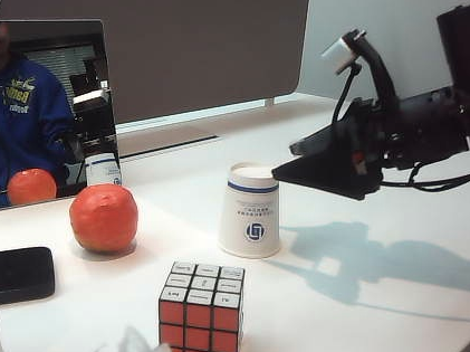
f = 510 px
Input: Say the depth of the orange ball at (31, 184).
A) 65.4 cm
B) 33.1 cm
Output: A
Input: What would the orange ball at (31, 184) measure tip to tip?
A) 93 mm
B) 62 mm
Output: B
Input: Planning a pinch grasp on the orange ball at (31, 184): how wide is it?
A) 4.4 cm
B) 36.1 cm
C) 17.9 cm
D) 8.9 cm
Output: A
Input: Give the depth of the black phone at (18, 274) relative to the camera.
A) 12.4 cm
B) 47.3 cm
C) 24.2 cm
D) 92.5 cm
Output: B
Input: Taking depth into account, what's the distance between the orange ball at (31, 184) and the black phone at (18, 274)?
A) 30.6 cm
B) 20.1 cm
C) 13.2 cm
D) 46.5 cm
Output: B
